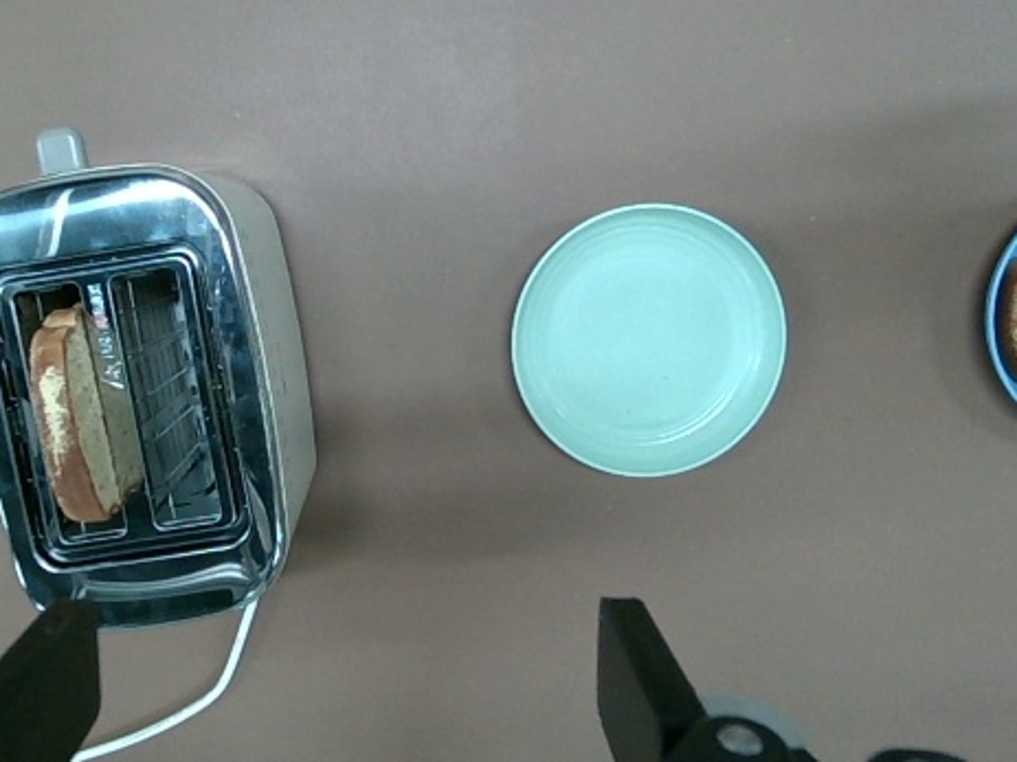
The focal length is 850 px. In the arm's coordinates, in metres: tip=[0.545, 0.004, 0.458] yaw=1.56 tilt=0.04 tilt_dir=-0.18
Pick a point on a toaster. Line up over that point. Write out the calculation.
Toaster: at (165, 253)
Spot straight below the gripper: (395, 301)
Offset right in the image: about -0.115 m
Offset up in the image: about 0.052 m
Image right, in the arm's axes = (cos(yaw), sin(yaw)) = (cos(1.56), sin(1.56)) = (0.011, 1.000)
Image up, in the arm's axes = (-sin(yaw), cos(yaw)) = (-1.000, 0.011)
Move = offset right * image right + offset up * image up = -0.115 * (0.011, 1.000) + 0.052 * (-1.000, 0.011) = (-0.053, -0.114) m
Goal = tip + move = (0.545, 0.004) + (-0.053, -0.114) = (0.492, -0.110) m
Length of the move = sqrt((-0.053)^2 + (-0.114)^2) = 0.126 m
Lined up before the move (within 0.02 m)? 0.126 >= 0.02, so no
